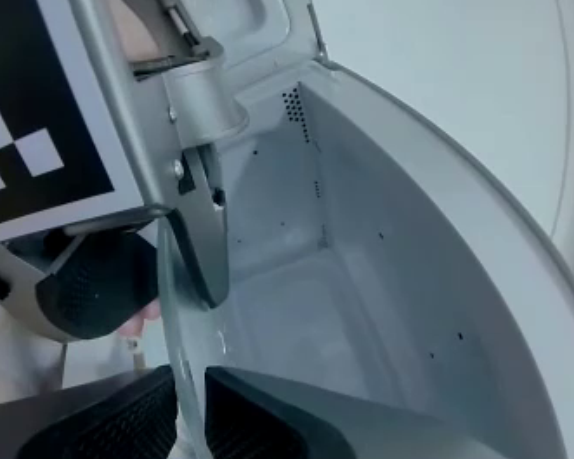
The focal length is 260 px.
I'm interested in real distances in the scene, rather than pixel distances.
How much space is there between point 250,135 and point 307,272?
9.20 inches

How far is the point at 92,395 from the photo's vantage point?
4.6cm

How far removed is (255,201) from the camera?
0.32m

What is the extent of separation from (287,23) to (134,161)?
0.19 metres

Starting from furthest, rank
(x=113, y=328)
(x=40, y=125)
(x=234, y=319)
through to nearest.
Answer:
(x=234, y=319), (x=113, y=328), (x=40, y=125)

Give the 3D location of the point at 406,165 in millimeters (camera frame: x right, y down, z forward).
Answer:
(59, -30, 130)

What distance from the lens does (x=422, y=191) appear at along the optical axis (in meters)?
0.12

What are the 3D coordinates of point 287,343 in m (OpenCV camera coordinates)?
(0.006, 0.156, 0.352)

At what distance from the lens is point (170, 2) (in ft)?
0.33

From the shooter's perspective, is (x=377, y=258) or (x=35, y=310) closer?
(x=35, y=310)

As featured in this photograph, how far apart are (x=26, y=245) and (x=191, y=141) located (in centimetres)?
7.8

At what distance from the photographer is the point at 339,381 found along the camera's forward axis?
309 millimetres

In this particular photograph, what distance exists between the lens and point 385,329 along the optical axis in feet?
0.98

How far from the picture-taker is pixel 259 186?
0.982 feet

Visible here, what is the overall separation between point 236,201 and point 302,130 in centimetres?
11.7

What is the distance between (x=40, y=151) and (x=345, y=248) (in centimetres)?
33.7

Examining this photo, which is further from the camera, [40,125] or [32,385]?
[32,385]

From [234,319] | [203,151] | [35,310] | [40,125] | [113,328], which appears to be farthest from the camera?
[234,319]

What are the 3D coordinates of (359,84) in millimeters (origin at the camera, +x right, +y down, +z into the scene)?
(55, -99, 179)

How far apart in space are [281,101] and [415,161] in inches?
5.07

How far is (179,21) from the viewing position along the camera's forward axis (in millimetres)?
104

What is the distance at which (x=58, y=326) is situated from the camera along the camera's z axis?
77mm
